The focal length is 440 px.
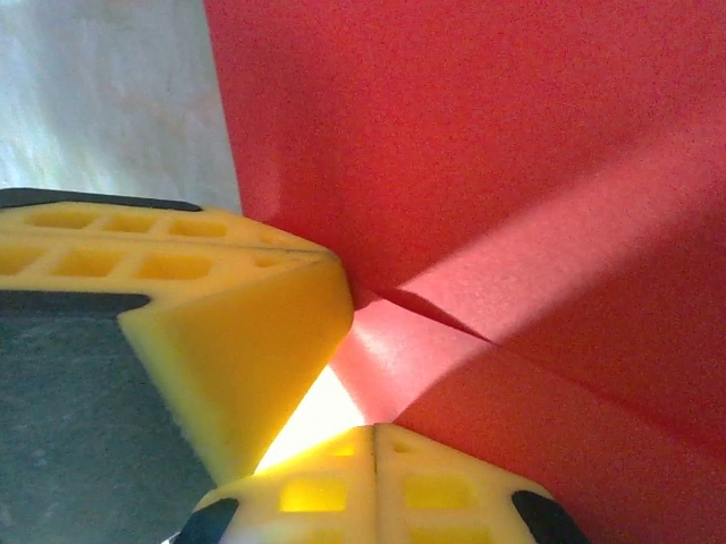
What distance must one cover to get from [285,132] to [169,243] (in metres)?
0.030

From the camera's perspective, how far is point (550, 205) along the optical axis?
55 mm

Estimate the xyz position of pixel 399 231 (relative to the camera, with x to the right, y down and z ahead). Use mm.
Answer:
(6, -7, 73)

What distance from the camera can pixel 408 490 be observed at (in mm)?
70

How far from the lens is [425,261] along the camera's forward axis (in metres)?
0.072

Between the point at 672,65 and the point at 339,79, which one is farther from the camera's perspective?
the point at 339,79

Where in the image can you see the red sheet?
(512, 147)

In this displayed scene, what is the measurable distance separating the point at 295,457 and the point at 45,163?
22.0 cm

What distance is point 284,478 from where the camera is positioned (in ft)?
0.230

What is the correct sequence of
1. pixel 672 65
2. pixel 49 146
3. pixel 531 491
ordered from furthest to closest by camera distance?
pixel 49 146
pixel 531 491
pixel 672 65

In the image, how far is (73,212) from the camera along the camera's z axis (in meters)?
0.085

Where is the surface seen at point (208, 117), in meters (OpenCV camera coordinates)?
(-0.036, -0.036, 0.101)

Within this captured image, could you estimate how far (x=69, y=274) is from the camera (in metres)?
0.066

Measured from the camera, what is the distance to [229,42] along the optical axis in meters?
0.086

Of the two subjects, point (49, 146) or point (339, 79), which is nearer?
point (339, 79)

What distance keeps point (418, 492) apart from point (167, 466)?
3.9 cm

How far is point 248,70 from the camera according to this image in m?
0.085
